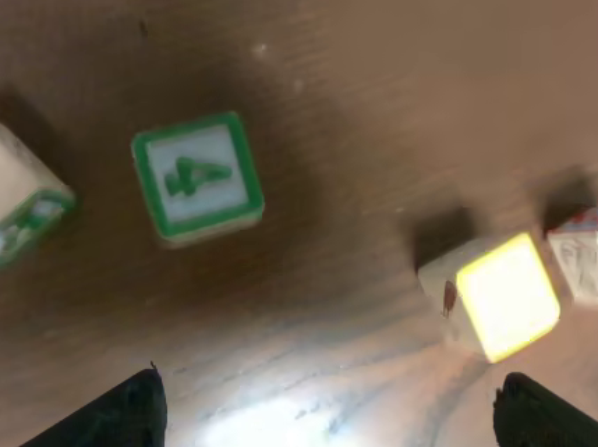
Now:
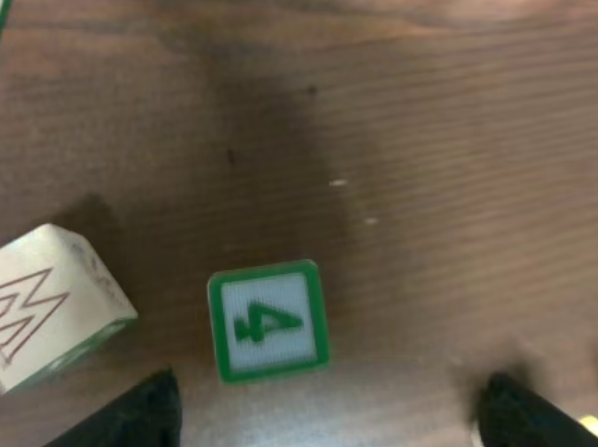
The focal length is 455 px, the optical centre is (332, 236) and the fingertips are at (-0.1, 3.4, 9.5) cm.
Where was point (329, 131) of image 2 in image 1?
out of view
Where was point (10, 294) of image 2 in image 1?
out of view
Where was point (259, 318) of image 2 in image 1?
[189, 173]
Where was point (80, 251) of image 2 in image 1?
out of view
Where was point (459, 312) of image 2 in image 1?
[395, 164]
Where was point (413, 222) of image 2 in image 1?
[340, 81]
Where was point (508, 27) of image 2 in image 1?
out of view
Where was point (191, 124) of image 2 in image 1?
out of view
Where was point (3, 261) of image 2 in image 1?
out of view
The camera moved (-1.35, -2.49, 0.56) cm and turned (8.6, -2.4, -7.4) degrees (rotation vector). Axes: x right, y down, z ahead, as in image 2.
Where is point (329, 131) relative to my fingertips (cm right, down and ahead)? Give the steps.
In image 1: out of view, so can't triangulate
Depth ≈ 16.3 cm
Right of the camera = (x − centre x) × depth ÷ focal length = (329 − 332) × 16.3 ÷ 455 = -0.1 cm
Down from the camera = (y − centre y) × depth ÷ focal length = (131 − 236) × 16.3 ÷ 455 = -3.8 cm
From the fingertips = (right, down, depth) − fingertips = (-0.1, -3.8, 16.3) − (-0.1, 3.4, 9.5) = (0.0, -7.2, 6.8) cm
Between the fingers? no
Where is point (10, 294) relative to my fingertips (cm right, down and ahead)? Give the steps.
In image 1: out of view, so can't triangulate
Depth ≈ 10.8 cm
Right of the camera ≈ -7.8 cm
Down from the camera ≈ 1.4 cm
From the fingertips = (right, down, depth) − fingertips = (-7.8, 1.4, 10.8) − (-0.1, 3.4, 9.5) = (-7.7, -2.0, 1.3) cm
Between the fingers? no
